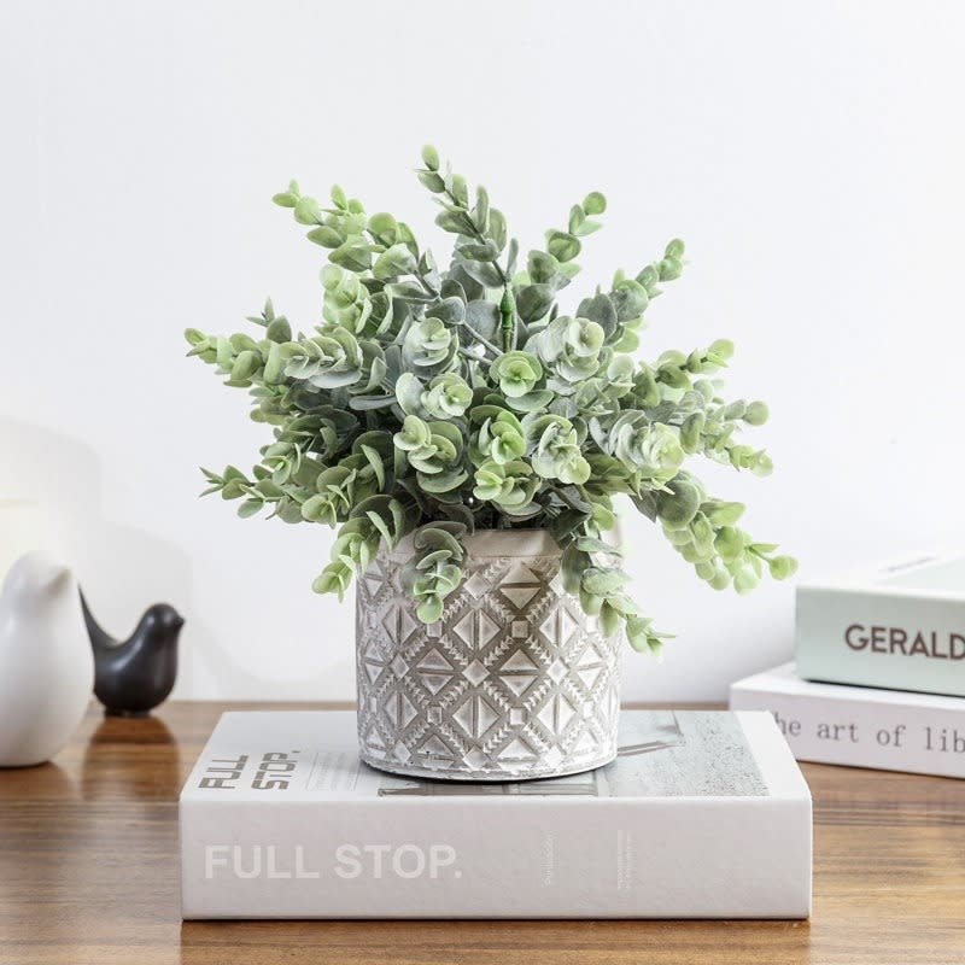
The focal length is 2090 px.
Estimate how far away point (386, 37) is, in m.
1.171
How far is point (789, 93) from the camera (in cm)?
117.4
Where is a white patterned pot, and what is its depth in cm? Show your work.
Pixel: (484, 670)
Edges: (356, 650), (619, 686)
Size in pixels = sqrt((619 - 356)**2 + (686 - 650)**2) = 265 px
Real size ~ 10.5 cm
Distance from the camera = focal length * real size / size in pixels = 2090 * 10.5 / 265 = 82.8 cm
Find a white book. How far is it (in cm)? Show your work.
Pixel: (498, 836)
Edges: (185, 826), (807, 826)
Size in pixels = 807 - 185 = 622 px
Real size ~ 24.0 cm
Distance from the camera = focal length * real size / size in pixels = 2090 * 24.0 / 622 = 80.6 cm
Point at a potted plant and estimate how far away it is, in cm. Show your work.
Pixel: (485, 475)
Edges: (422, 152), (572, 770)
Size in pixels = sqrt((572 - 422)**2 + (770 - 152)**2) = 636 px
Real size ~ 24.9 cm
Distance from the camera = focal length * real size / size in pixels = 2090 * 24.9 / 636 = 81.8 cm
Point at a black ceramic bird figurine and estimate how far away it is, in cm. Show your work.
Pixel: (135, 661)
Edges: (112, 714), (161, 603)
Size in pixels = sqrt((161 - 112)**2 + (714 - 603)**2) = 121 px
Real size ~ 6.6 cm
Distance from the camera = focal length * real size / size in pixels = 2090 * 6.6 / 121 = 114.0 cm
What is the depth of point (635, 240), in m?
1.177
